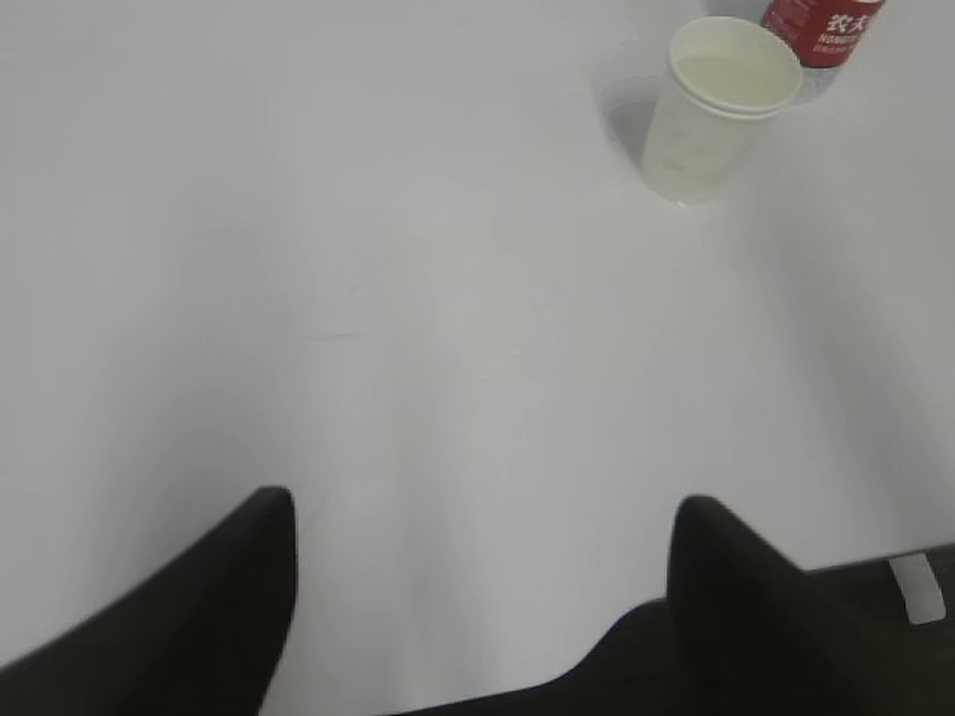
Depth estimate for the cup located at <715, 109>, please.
37.4cm.
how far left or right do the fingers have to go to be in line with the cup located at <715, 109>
Right 11.6cm.
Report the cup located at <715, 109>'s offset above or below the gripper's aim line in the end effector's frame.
Up 4.4cm.
